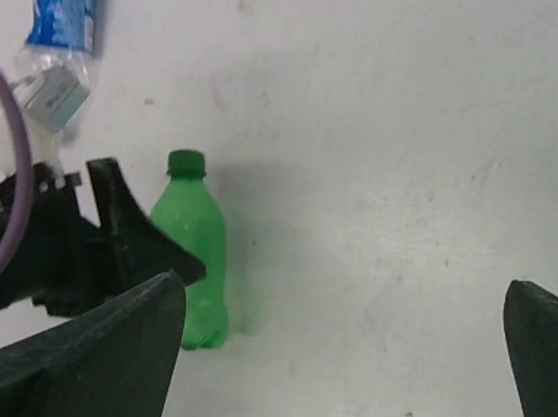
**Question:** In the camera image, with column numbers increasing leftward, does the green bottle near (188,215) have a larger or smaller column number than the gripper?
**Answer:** larger

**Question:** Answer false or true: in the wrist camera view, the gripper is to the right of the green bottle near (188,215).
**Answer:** true

